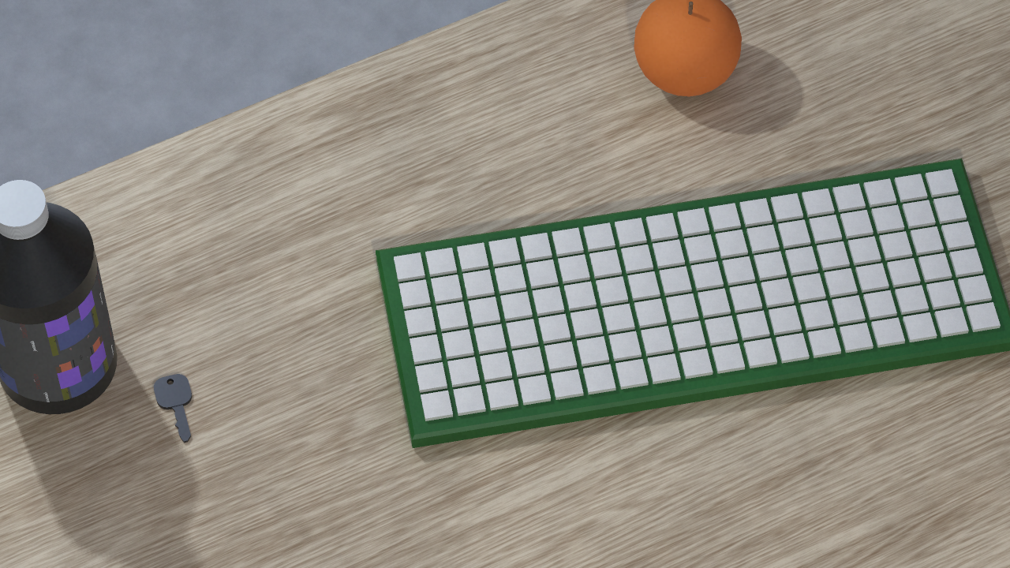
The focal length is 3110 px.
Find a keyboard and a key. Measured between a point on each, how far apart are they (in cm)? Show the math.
Keyboard: pixel (691, 302), depth ≈ 181.4 cm
Key: pixel (175, 400), depth ≈ 179.7 cm
Difference in the image plane ≈ 30.5 cm
Depth difference = 181.4 − 179.7 = 1.7 cm
Total distance = √(difference in the image plane² + depth difference²) = √(30.5² + 1.7²) = 30.5 cm
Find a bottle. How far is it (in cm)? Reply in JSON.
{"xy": [50, 306], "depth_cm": 169.8}
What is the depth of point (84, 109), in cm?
305.3
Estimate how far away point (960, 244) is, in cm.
183.5
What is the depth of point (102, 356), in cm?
177.8
